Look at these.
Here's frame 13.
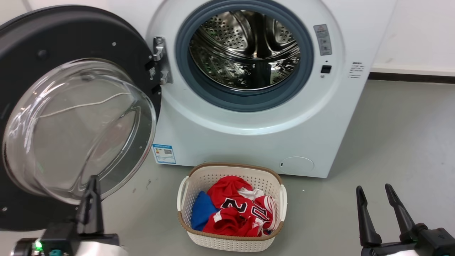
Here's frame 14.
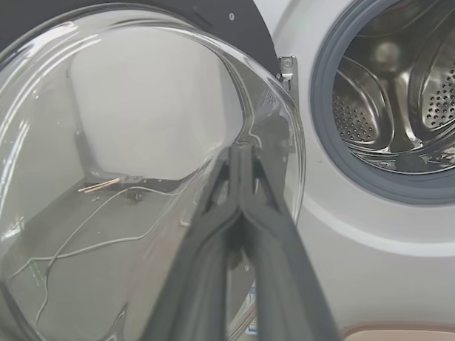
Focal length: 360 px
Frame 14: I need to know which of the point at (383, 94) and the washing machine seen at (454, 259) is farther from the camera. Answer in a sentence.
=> Out of the point at (383, 94) and the washing machine seen at (454, 259), the one further from the camera is the point at (383, 94).
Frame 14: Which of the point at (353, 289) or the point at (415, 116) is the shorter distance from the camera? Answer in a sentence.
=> The nearer to the camera, of the point at (353, 289) and the point at (415, 116), is the point at (353, 289).
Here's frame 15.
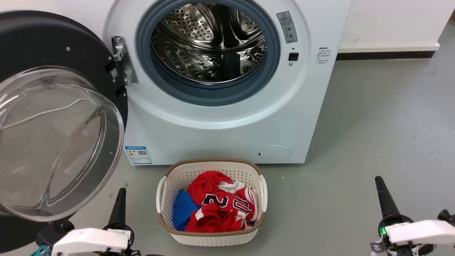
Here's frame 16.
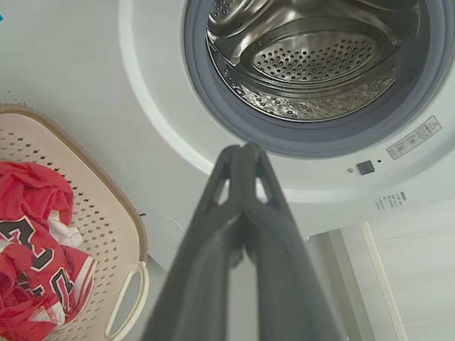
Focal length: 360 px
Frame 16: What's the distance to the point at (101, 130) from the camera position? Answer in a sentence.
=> Looking through the camera, the point at (101, 130) is about 56.5 cm away.
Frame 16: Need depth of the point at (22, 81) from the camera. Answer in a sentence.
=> The image puts the point at (22, 81) at a depth of 53.6 cm.
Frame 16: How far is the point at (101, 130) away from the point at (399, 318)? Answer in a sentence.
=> The real-world distance between the point at (101, 130) and the point at (399, 318) is approximately 191.2 cm.
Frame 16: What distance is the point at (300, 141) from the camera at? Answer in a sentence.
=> The distance from the camera to the point at (300, 141) is 54.9 cm.
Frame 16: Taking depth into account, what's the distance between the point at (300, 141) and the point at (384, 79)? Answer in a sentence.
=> From the point at (300, 141) to the point at (384, 79) it is 15.3 cm.
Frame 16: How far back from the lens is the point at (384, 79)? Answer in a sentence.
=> The camera sees the point at (384, 79) at a depth of 47.1 cm.
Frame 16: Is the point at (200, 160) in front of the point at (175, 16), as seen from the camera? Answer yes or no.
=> No
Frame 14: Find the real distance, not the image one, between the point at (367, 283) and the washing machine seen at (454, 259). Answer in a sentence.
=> The vector from the point at (367, 283) to the washing machine seen at (454, 259) has a length of 14.0 cm.
